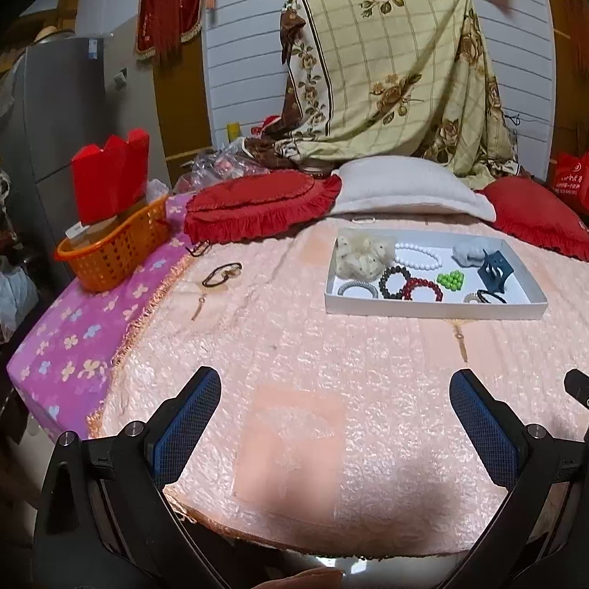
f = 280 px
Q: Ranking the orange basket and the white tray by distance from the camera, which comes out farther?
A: My answer is the orange basket.
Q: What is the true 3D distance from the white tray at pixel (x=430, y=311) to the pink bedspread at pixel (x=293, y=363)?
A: They're about 19 centimetres apart.
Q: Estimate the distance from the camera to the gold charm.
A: Depth: 40 centimetres.
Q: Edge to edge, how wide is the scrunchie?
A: It's about 10 centimetres across.
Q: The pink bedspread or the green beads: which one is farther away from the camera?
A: The green beads.
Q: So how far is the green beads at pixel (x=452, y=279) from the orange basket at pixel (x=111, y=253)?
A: Estimated: 64 centimetres.
